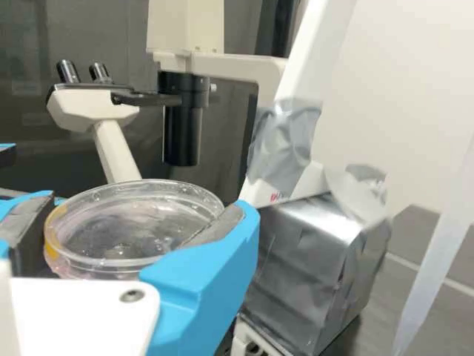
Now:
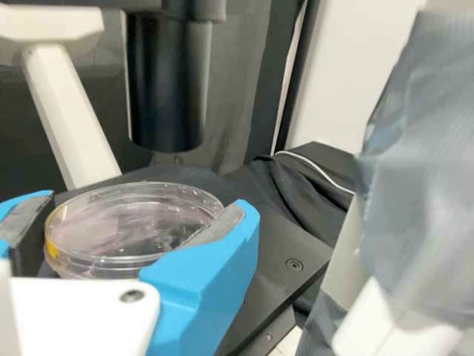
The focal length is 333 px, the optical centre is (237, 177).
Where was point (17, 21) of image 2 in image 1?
[93, 108]
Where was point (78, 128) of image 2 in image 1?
[125, 166]
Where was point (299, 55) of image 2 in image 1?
hidden
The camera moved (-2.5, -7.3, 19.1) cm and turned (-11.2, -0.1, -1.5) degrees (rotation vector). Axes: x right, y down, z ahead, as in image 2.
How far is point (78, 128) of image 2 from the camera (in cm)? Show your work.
In image 1: (125, 166)
Lens distortion: small
With the camera's turn undone = (125, 166) rotated by (11.2, 0.1, 1.5) degrees = (124, 97)
Parallax in x = 124 - 78 = 46 px
Pixels from centre = 124 - 237 = -113 px
Depth = (focal length * move right - pixels from centre * move ahead) / parallax = (333 * (-2.5) - (-113) * 19.1) / 46 = (-832.5 - (-2158.3)) / 46 = 1325.8 / 46 = 28.8 cm
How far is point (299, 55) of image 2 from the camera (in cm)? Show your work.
In image 1: hidden, so can't triangulate
Depth ≈ 79.9 cm
